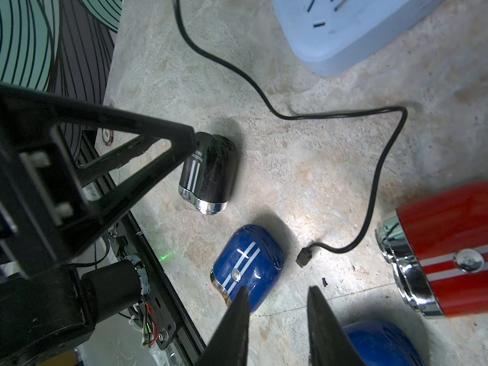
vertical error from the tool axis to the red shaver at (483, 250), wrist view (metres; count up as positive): +0.022
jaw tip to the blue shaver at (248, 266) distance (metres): 0.077
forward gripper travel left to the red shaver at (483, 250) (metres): 0.006
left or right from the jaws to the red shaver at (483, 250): right
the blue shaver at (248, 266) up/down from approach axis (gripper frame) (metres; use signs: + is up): -0.045
